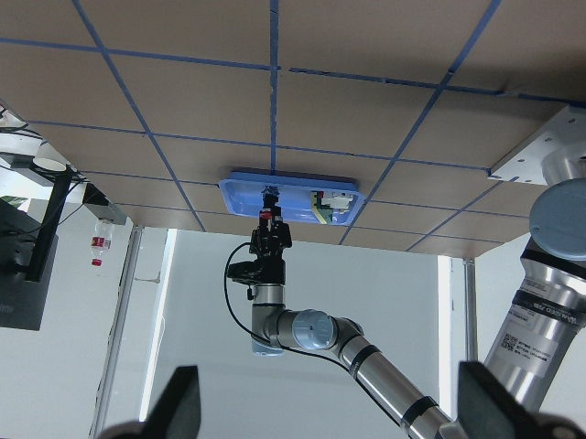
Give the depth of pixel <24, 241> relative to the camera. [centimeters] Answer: I'd estimate 121.9 cm.
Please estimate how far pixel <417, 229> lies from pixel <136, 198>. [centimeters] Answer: Approximately 81.9 cm.
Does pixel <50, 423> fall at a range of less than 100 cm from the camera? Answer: no
